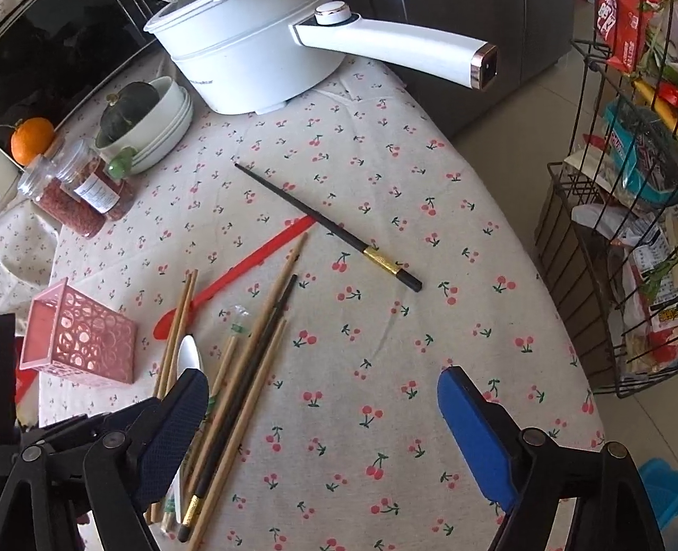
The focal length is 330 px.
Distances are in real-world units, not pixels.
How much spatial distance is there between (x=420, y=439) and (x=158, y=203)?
14.95 inches

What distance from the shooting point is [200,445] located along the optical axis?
0.215 metres

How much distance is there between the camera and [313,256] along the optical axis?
0.266m

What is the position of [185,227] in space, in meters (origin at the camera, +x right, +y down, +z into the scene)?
(-0.165, -0.053, 0.324)

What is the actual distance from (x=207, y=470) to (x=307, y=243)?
0.665 feet

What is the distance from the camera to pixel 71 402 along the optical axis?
268 millimetres

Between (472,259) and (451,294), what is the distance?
0.032m

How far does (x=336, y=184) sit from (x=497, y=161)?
19.17 inches

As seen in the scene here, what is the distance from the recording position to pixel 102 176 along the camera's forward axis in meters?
0.318

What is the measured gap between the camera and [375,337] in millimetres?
223

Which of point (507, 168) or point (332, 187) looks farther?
point (507, 168)

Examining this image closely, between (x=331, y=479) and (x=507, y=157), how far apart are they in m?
0.678

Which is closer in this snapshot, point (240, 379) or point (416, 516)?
point (416, 516)

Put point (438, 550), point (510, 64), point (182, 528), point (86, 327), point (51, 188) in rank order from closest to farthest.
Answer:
point (438, 550)
point (182, 528)
point (86, 327)
point (51, 188)
point (510, 64)

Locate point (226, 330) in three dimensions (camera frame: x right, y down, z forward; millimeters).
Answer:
(-93, 46, 257)

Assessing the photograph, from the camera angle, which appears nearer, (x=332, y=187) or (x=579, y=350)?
(x=332, y=187)

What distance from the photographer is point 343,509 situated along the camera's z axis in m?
0.173

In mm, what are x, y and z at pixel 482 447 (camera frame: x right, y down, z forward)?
(40, 47, 75)

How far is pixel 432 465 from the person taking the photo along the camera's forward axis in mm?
173

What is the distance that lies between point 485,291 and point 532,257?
1.237ft

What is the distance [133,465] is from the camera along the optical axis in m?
0.057

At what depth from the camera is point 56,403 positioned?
27.4 cm

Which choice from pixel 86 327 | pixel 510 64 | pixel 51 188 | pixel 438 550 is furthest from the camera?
pixel 510 64
